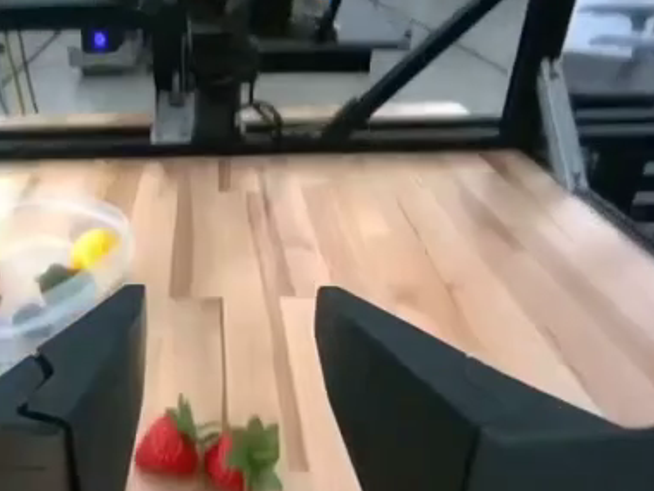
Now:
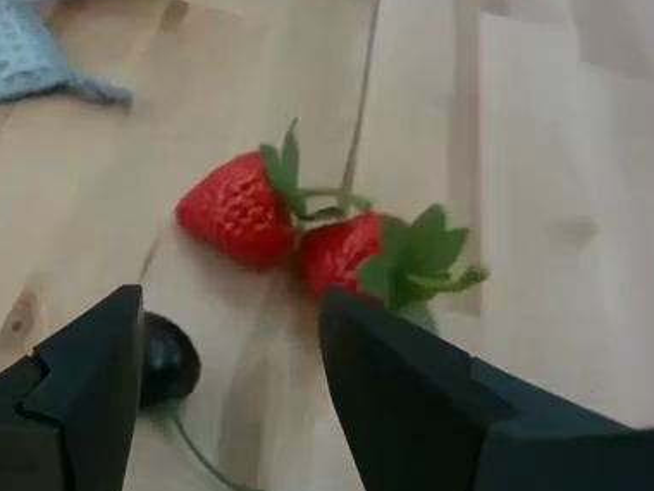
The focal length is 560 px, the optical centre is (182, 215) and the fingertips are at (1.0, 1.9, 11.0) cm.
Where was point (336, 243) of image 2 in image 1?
[217, 451]
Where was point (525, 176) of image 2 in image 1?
[321, 387]
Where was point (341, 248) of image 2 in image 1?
[219, 453]
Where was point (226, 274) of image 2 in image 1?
[169, 488]
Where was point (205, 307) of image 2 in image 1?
out of view
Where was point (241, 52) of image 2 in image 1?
[149, 358]
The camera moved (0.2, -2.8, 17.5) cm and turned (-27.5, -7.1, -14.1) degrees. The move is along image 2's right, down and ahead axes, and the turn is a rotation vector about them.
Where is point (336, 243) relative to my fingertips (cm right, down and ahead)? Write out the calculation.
In image 1: (217, 451)
Lens distortion: small
Corrected for the turn = (217, 451) rotated by (27.5, 7.1, 14.1) degrees = (260, 182)
Disparity in x = 260 - 336 = -76 px
Pixels from centre = 260 - 182 = 78 px
Depth = (focal length * move right - pixels from centre * move ahead) / disparity = (560 * 0.2 - 78 * 17.5) / (-76) = (112 - 1365) / (-76) = -1253 / (-76) = 16.5 cm
Right of the camera = (x - centre x) * depth / focal length = (336 - 182) * 16.5 / 560 = 4.5 cm
Down from the camera = (y - centre y) * depth / focal length = (243 - 215) * 16.5 / 560 = 0.8 cm
From the fingertips = (right, down, depth) - fingertips = (4.5, 0.8, 16.5) - (1.0, 1.9, 11.0) = (3.5, -1.1, 5.5) cm
Would the fingertips close on that exact spot? no
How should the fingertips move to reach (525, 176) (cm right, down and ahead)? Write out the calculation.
In image 1: (321, 387)
Lens distortion: small
Corrected for the turn = (321, 387) rotated by (27.5, 7.1, 14.1) degrees = (377, 153)
Disparity in x = 377 - 525 = -148 px
Pixels from centre = 377 - 182 = 195 px
Depth = (focal length * move right - pixels from centre * move ahead) / disparity = (560 * 0.2 - 195 * 17.5) / (-148) = (112 - 3412.5) / (-148) = -3300.5 / (-148) = 22.3 cm
Right of the camera = (x - centre x) * depth / focal length = (525 - 182) * 22.3 / 560 = 13.7 cm
Down from the camera = (y - centre y) * depth / focal length = (176 - 215) * 22.3 / 560 = -1.6 cm
From the fingertips = (right, down, depth) - fingertips = (13.7, -1.6, 22.3) - (1.0, 1.9, 11.0) = (12.7, -3.5, 11.3) cm
Would the fingertips close on that exact spot? no
